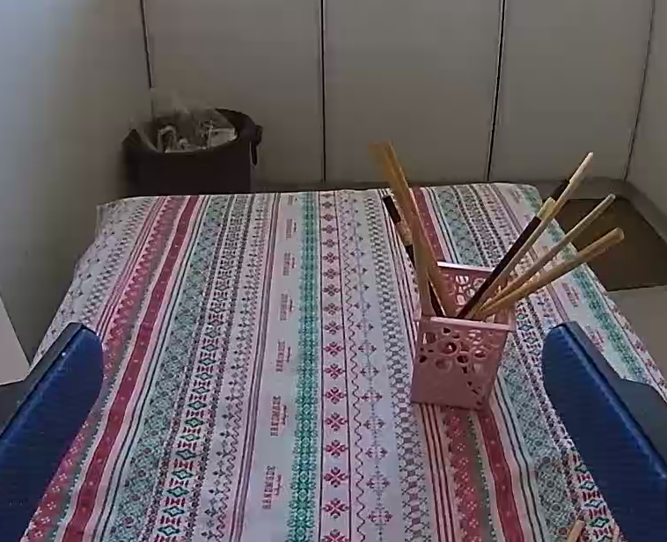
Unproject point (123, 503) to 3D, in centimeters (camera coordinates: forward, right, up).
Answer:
(35.8, -15.3, -17.9)

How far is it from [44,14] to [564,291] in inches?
30.23

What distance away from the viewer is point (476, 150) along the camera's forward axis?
1.234m

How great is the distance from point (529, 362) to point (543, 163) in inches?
36.15

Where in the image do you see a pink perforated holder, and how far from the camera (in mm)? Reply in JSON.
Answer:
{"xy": [460, 362], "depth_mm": 415}

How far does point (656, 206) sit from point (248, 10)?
3.524 ft

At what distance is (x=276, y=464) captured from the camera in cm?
40.0

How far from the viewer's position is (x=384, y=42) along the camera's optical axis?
1.080 m

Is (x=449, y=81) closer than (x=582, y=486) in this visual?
No

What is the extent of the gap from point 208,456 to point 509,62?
104.9 cm

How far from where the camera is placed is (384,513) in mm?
363

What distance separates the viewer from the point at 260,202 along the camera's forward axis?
71.3 centimetres

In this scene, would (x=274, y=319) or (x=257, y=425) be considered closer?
(x=257, y=425)

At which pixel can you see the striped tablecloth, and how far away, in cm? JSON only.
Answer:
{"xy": [238, 441], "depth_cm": 41.6}

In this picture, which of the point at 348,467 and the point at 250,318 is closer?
the point at 348,467

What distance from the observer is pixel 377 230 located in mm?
664

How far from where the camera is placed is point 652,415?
0.078 meters

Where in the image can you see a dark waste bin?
[194,150]

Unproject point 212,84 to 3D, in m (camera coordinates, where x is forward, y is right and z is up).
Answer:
(1.125, -0.269, 0.405)

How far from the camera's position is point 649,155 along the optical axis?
1153 millimetres
